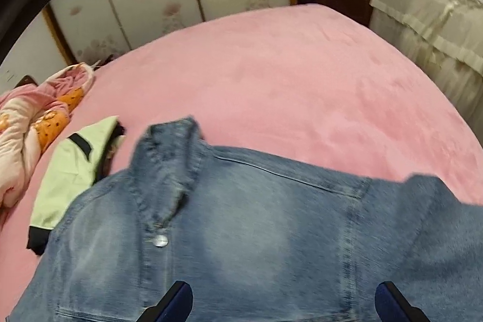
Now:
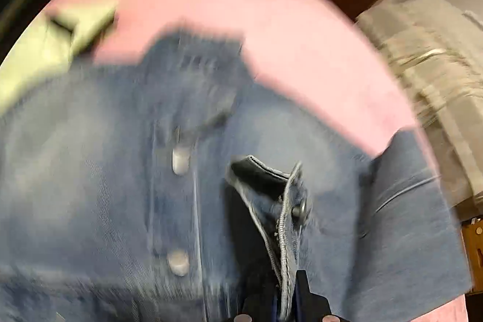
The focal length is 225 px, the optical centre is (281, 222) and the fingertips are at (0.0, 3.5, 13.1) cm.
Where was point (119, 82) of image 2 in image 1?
[122, 192]
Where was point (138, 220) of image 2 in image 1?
[135, 284]
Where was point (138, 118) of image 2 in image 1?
[134, 217]
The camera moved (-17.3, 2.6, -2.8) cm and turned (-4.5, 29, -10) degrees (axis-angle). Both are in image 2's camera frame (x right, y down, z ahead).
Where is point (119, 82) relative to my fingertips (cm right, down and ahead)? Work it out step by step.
Match in image 1: (122, 192)
Lens distortion: too large to triangulate
Depth by eye ≈ 15.2 cm
Right of the camera ≈ -16.9 cm
Down from the camera ≈ -14.6 cm
From the fingertips = (right, down, depth) − fingertips = (-16.9, -14.6, 15.2) − (0.0, 3.5, 13.1) = (-16.9, -18.1, 2.1) cm
Between the fingers? no
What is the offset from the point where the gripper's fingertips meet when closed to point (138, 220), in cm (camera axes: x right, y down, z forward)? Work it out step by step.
Match in image 1: (135, 284)
Lens distortion: too large to triangulate
Depth by eye ≈ 14.2 cm
Right of the camera ≈ -10.6 cm
Down from the camera ≈ -0.1 cm
From the fingertips = (right, down, depth) − fingertips = (-10.6, -0.1, 14.2) − (0.0, 3.5, 13.1) = (-10.6, -3.6, 1.1) cm
Between the fingers? no
